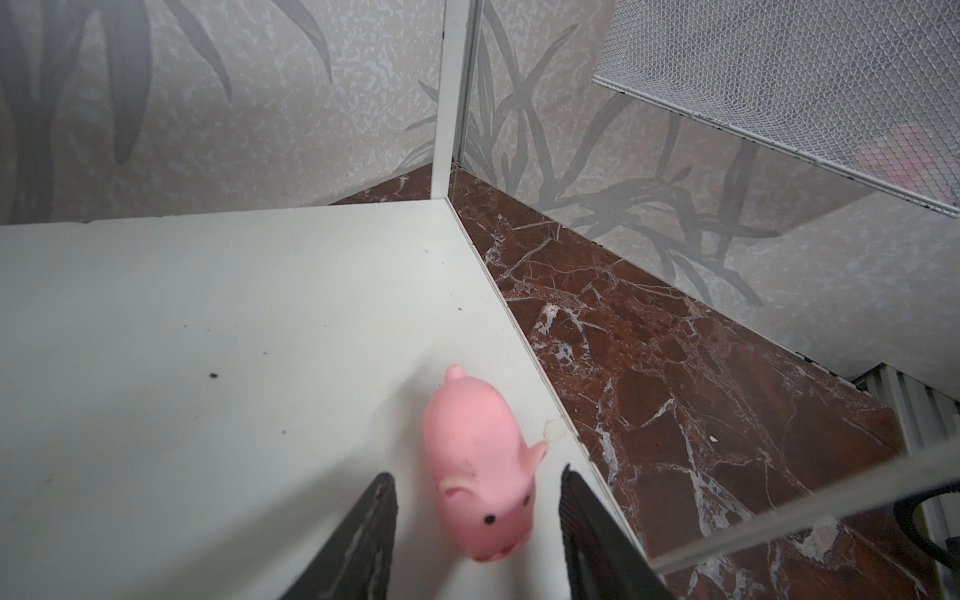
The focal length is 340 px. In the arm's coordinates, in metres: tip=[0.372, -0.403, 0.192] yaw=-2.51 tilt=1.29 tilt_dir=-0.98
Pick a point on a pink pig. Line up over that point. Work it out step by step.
Pink pig: pixel (479, 467)
Going straight down, the gripper lands at: (475, 493)
Error right in the picture ~ 0.000 m
Error up in the picture ~ 0.003 m
Picture right, in the arm's axes = (cos(yaw), sin(yaw)) = (cos(-2.51), sin(-2.51)) = (-0.807, -0.590)
Picture up, in the arm's axes = (-sin(yaw), cos(yaw)) = (0.590, -0.807)
Move = error right * picture right + error up * picture up = 0.000 * (-0.807, -0.590) + 0.003 * (0.590, -0.807) = (0.002, -0.002) m
Target = tip + move = (0.372, -0.403) + (0.002, -0.002) = (0.374, -0.405) m
Length of the move = sqrt(0.002**2 + (-0.002)**2) = 0.003 m
Already lined up (within 0.02 m)? 0.003 < 0.02, so yes
